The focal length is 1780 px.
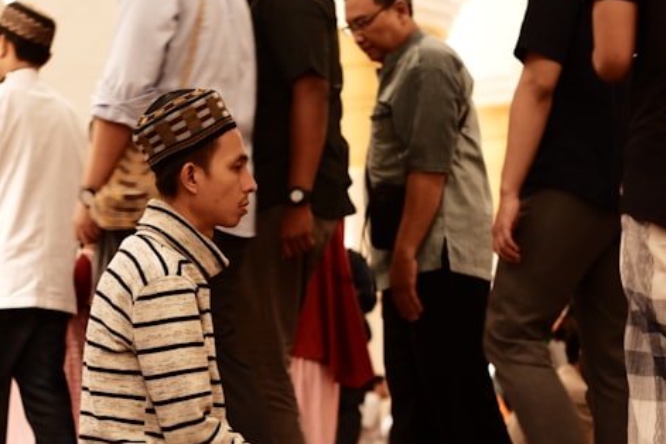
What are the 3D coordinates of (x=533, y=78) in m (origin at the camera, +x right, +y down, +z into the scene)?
(0.48, -0.34, 4.34)

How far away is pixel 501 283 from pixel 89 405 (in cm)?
147

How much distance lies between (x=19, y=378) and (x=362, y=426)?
7.50m

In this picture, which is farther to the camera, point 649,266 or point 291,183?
point 291,183

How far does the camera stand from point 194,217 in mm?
3326

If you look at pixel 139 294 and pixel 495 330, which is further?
pixel 495 330

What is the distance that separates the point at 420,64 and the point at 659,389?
1.75 m

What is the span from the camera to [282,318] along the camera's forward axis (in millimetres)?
4626

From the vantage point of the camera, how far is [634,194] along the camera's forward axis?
11.6 ft

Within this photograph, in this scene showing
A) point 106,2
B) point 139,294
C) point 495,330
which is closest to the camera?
point 139,294

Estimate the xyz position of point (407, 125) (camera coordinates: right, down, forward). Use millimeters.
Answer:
(206, -266, 4951)

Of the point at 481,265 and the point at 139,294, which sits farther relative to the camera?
the point at 481,265

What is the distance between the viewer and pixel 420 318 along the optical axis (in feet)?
16.1

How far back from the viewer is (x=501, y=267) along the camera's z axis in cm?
442

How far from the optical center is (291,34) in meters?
4.64

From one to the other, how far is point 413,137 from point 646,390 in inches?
62.3

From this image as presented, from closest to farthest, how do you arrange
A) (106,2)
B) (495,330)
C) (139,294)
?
(139,294)
(495,330)
(106,2)

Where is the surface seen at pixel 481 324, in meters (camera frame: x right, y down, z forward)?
(0.41, 0.28, 4.91)

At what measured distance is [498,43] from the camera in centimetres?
1455

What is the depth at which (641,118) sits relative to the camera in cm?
362

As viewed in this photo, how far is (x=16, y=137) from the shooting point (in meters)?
5.19

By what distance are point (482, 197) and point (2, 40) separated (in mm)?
1520

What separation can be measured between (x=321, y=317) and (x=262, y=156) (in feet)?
5.56
